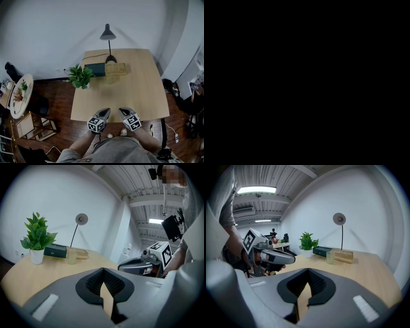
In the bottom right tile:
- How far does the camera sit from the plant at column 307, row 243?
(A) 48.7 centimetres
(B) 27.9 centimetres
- A
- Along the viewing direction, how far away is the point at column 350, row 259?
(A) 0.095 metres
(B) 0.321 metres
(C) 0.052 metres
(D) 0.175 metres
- B
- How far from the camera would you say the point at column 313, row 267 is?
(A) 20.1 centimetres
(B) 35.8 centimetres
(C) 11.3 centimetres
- B
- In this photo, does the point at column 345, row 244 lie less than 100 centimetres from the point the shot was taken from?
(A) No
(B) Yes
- B
